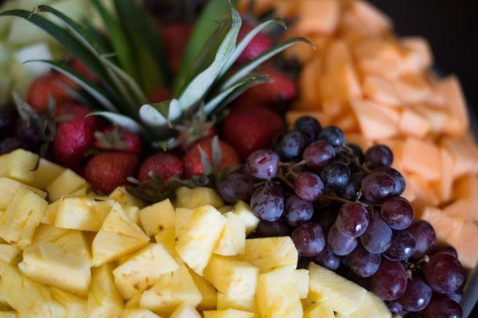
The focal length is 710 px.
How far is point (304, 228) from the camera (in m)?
0.382
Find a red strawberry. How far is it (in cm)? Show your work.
Location: (73, 134)
Edges: (68, 166), (80, 105)
Span in pixels = √((80 − 68)² + (166 − 105)²) = 62 px
Physical span ≈ 3.8 cm
Depth = focal length × physical span / span in pixels = 710 × 3.8 / 62 = 43.5 cm
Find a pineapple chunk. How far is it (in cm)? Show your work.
Location: (60, 263)
Edges: (23, 257), (89, 267)
Span in pixels = √((89 − 23)² + (267 − 257)²) = 67 px
Physical span ≈ 3.4 cm
Depth = focal length × physical span / span in pixels = 710 × 3.4 / 67 = 36.0 cm
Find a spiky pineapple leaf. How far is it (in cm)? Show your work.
Location: (263, 60)
Edges: (221, 87), (303, 37)
Span in pixels = √((303 − 221)² + (87 − 37)²) = 96 px
Physical span ≈ 5.8 cm
Depth = focal length × physical span / span in pixels = 710 × 5.8 / 96 = 42.9 cm
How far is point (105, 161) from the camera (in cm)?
42.0
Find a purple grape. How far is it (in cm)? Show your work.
Location: (389, 281)
Edges: (384, 300), (394, 261)
Span in pixels = √((394 − 384)² + (300 − 261)²) = 40 px
Physical span ≈ 2.1 cm
Depth = focal length × physical span / span in pixels = 710 × 2.1 / 40 = 37.3 cm
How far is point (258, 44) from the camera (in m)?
0.485
